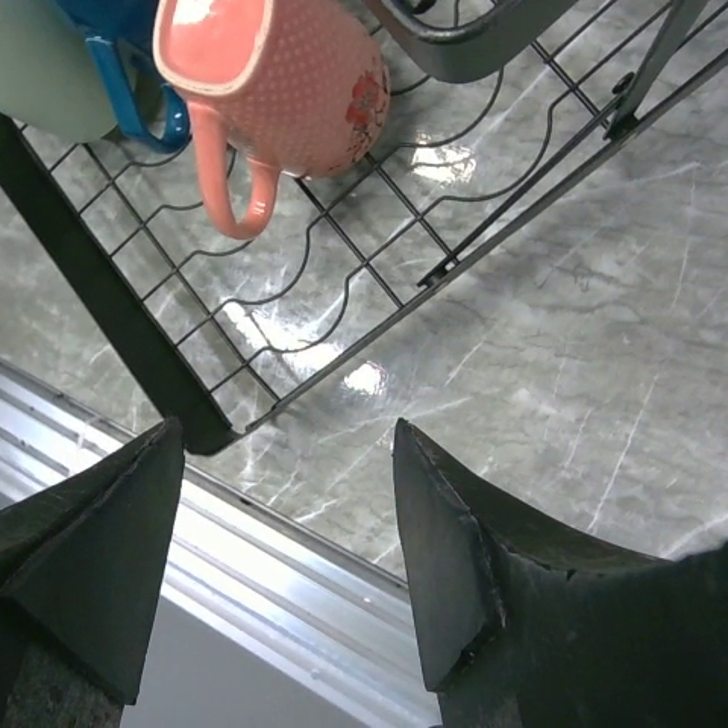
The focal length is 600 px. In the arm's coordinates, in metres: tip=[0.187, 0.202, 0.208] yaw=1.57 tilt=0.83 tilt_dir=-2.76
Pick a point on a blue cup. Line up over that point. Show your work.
Blue cup: at (114, 23)
Going straight down, the gripper lands at: (434, 355)
Gap right in the image ≈ -0.117 m
Gap up in the image ≈ 0.149 m
Image right, in the arm's axes = (cos(yaw), sin(yaw)) = (cos(1.57), sin(1.57)) = (0.001, 1.000)
Image up, in the arm's axes = (-sin(yaw), cos(yaw)) = (-1.000, 0.001)
Move = gap right × image right + gap up × image up = -0.117 × (0.001, 1.000) + 0.149 × (-1.000, 0.001) = (-0.149, -0.117) m
New position = tip + move = (0.187, 0.202) + (-0.149, -0.117) = (0.038, 0.085) m
Length of the move = √((-0.149)² + (-0.117)²) = 0.189 m
Already lined up (within 0.02 m)? 0.189 ≥ 0.02, so no
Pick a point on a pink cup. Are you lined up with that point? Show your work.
Pink cup: at (282, 79)
Going straight down, the gripper lands at: (434, 355)
Gap right in the image ≈ -0.038 m
Gap up in the image ≈ 0.116 m
Image right, in the arm's axes = (cos(yaw), sin(yaw)) = (cos(1.57), sin(1.57)) = (0.001, 1.000)
Image up, in the arm's axes = (-sin(yaw), cos(yaw)) = (-1.000, 0.001)
Move = gap right × image right + gap up × image up = -0.038 × (0.001, 1.000) + 0.116 × (-1.000, 0.001) = (-0.116, -0.038) m
New position = tip + move = (0.187, 0.202) + (-0.116, -0.038) = (0.071, 0.164) m
Length of the move = √((-0.116)² + (-0.038)²) = 0.122 m
Lined up (within 0.02 m)? 0.122 ≥ 0.02, so no
